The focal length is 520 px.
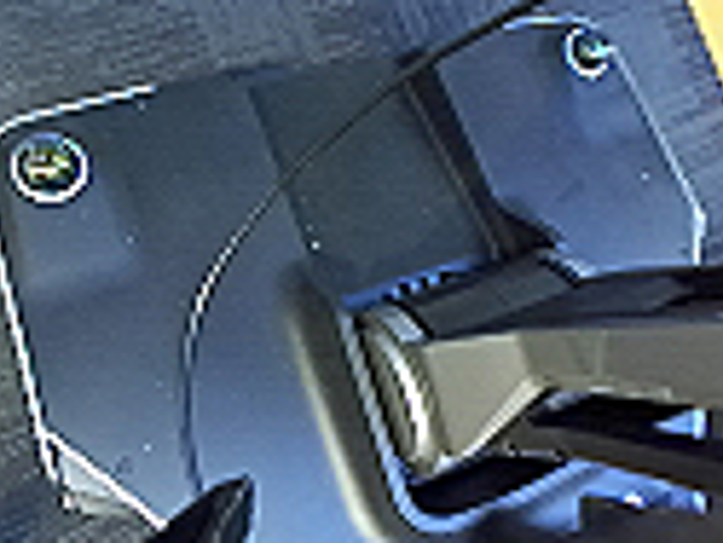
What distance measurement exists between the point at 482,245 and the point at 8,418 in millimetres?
569

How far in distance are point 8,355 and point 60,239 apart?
0.307m

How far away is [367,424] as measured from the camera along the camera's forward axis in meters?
0.387

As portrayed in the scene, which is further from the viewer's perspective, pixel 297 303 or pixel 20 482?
pixel 20 482

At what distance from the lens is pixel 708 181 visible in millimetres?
1025

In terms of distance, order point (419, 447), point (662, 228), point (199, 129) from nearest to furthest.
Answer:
point (419, 447)
point (199, 129)
point (662, 228)

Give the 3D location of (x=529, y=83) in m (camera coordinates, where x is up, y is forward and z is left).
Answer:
(0.194, 0.558, -0.172)

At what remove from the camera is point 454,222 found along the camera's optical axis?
1.695 feet

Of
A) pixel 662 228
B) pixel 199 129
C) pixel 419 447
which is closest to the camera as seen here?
pixel 419 447

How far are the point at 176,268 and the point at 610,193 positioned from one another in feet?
1.414

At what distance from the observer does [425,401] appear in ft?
1.100

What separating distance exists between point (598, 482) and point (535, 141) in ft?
1.056

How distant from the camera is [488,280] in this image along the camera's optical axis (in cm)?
39.4

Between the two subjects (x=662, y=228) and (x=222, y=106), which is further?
(x=662, y=228)

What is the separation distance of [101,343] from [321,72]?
1.141ft

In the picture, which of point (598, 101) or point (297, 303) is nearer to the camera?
point (297, 303)

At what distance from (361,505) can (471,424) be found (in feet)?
0.436

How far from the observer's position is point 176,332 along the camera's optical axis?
1.261 ft

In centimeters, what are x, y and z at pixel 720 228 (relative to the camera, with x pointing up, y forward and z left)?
(7.9, 100.9, -65.5)

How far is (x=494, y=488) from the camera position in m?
0.419

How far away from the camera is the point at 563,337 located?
0.792 feet

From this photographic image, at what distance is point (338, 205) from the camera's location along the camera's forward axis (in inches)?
19.19

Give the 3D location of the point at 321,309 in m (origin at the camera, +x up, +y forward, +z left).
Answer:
(-0.030, 0.410, 0.033)
